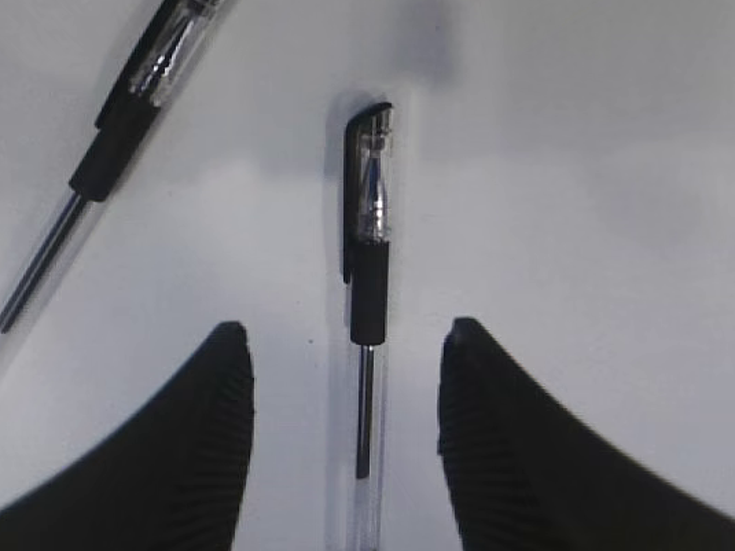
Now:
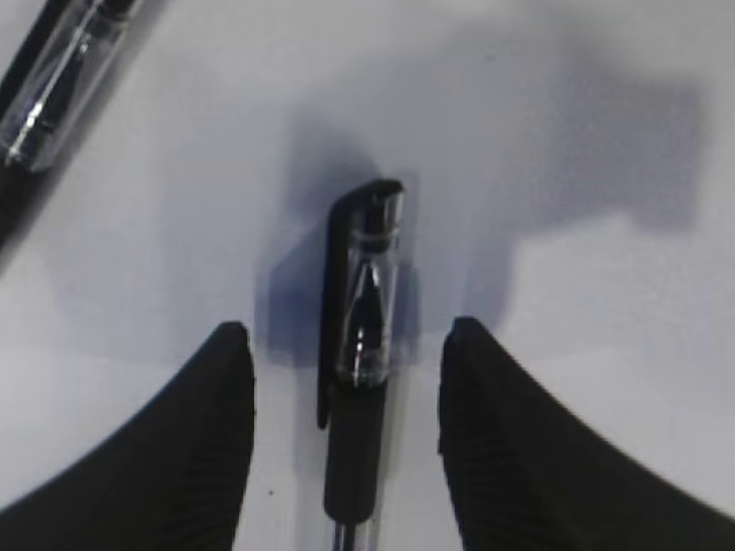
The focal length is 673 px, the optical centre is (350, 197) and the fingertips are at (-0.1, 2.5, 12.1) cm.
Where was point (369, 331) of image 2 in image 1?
[378, 203]
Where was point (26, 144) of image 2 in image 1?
[152, 84]
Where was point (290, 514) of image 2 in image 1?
[324, 357]
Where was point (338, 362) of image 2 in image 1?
[357, 228]
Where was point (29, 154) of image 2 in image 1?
[153, 92]
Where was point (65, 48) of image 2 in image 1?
[180, 22]
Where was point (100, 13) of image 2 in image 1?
out of view
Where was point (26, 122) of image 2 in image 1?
[153, 69]
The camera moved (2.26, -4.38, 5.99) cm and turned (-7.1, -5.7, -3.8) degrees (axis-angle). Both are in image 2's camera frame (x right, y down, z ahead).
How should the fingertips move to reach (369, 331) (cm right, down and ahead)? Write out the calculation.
In image 1: (378, 203)
Lens distortion: small
With the camera's turn undone = (378, 203) rotated by (7.1, 5.7, 3.8) degrees = (448, 123)
Shift in y = 123 - 331 = -208 px
Pixels from centre = 123 - 197 = -74 px
Depth = (focal length * move down - pixels from centre * move ahead) / shift = (673 * (-4.38) - (-74) * 5.99) / (-208) = (-2947.74 - (-443.26)) / (-208) = -2504.48 / (-208) = 12.0 cm
Right of the camera = (x - centre x) * depth / focal length = (369 - 350) * 12.0 / 673 = 0.3 cm
Down from the camera = (y - centre y) * depth / focal length = (331 - 197) * 12.0 / 673 = 2.4 cm
From the fingertips = (right, down, depth) - fingertips = (0.3, 2.4, 12.0) - (-0.1, 2.5, 12.1) = (0.4, -0.1, -0.1) cm
If I closed now, would that point be between the fingertips? yes
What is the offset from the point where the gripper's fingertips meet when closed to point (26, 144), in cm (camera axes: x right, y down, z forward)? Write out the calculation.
In image 1: (152, 84)
Lens distortion: small
With the camera's turn undone = (152, 84) rotated by (7.1, 5.7, 3.8) degrees = (229, -11)
Shift in x = 229 - 26 = 203 px
Pixels from centre = 229 - 350 = -121 px
Depth = (focal length * move right - pixels from centre * move ahead) / shift = (673 * 2.26 - (-121) * 5.99) / 203 = (1520.98 - (-724.79)) / 203 = 2245.77 / 203 = 11.1 cm
Right of the camera = (x - centre x) * depth / focal length = (26 - 350) * 11.1 / 673 = -5.3 cm
Down from the camera = (y - centre y) * depth / focal length = (144 - 197) * 11.1 / 673 = -0.9 cm
From the fingertips = (right, down, depth) - fingertips = (-5.3, -0.9, 11.1) - (-0.1, 2.5, 12.1) = (-5.2, -3.4, -1.0) cm
If I closed now, would that point be between the fingertips? no
